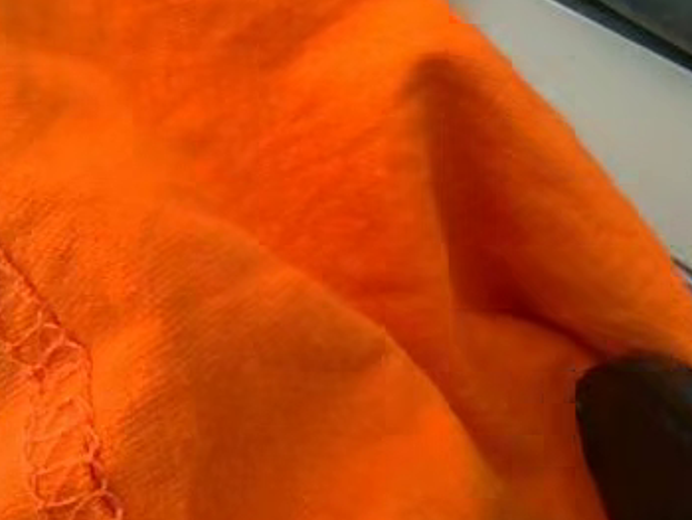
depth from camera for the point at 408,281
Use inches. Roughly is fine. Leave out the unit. 4
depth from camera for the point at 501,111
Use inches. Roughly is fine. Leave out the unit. 4
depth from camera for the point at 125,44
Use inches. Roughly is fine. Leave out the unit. 3
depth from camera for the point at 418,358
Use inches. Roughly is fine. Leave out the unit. 4
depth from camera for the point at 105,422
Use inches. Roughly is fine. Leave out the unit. 2
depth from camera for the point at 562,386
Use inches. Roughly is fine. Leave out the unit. 4
